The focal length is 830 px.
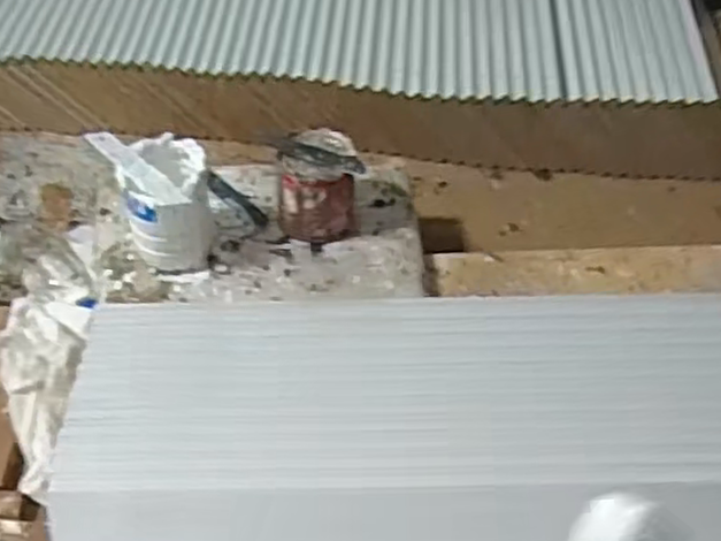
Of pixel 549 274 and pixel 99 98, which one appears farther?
pixel 99 98

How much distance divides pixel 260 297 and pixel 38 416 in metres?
0.197

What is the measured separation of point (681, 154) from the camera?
914 mm

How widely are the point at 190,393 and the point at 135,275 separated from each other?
162 millimetres

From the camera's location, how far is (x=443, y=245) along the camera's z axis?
890mm

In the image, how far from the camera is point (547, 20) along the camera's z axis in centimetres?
96.7

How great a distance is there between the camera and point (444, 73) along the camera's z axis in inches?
35.16

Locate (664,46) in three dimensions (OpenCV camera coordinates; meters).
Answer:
(0.335, -0.247, 0.934)

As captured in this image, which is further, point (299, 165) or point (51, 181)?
point (51, 181)

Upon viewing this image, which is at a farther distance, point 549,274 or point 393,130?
point 393,130

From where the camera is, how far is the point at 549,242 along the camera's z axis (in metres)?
0.878

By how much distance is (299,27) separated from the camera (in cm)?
93.4

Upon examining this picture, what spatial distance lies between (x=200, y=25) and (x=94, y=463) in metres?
0.570

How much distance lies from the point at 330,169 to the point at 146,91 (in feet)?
1.159

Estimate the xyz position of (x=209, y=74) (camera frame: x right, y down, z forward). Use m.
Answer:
(-0.161, -0.210, 0.880)

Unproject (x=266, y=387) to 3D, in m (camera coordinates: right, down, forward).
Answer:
(-0.066, 0.081, 0.575)

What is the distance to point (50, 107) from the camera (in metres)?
0.940

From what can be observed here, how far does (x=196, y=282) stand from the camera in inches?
26.80

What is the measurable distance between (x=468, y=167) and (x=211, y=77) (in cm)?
30.6

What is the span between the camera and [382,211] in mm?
736

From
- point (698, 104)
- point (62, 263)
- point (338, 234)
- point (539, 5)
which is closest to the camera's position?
point (338, 234)

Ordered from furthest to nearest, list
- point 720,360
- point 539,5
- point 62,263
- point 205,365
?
point 539,5, point 62,263, point 720,360, point 205,365

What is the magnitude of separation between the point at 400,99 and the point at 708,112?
0.318 m
